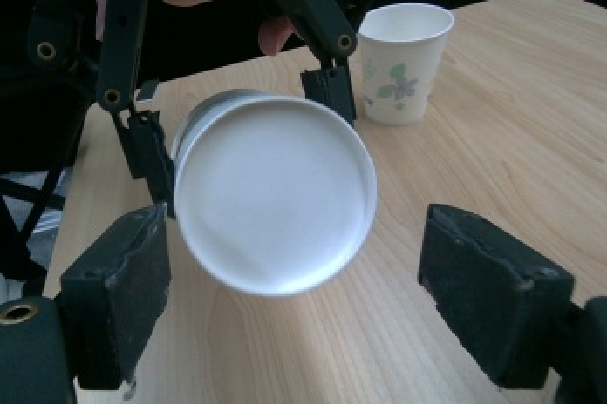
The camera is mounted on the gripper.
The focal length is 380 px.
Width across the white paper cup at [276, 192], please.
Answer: About 5.5 cm
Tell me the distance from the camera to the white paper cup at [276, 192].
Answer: About 10.6 cm
